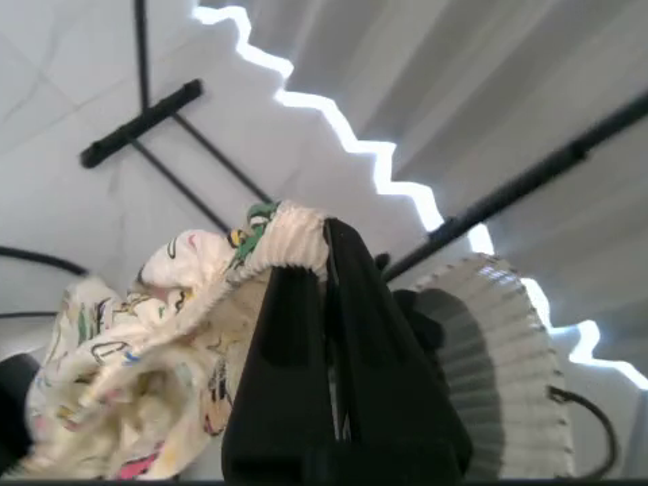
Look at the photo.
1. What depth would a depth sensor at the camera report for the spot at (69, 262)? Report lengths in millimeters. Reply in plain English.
The depth is 947 mm.
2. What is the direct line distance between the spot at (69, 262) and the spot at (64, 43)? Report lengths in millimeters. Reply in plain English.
About 640 mm, straight-line.
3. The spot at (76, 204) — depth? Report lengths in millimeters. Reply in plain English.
Roughly 998 mm.
